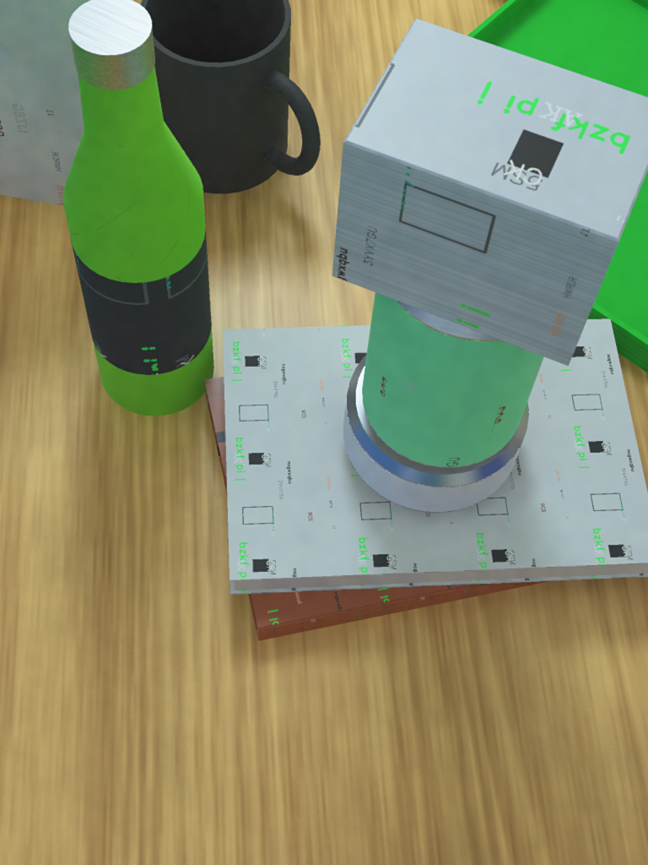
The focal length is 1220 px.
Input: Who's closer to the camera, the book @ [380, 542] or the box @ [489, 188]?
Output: The box
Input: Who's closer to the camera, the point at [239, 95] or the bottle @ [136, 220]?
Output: The bottle @ [136, 220]
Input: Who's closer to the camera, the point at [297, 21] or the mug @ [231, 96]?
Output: The mug @ [231, 96]
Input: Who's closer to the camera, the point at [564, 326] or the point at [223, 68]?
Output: The point at [564, 326]
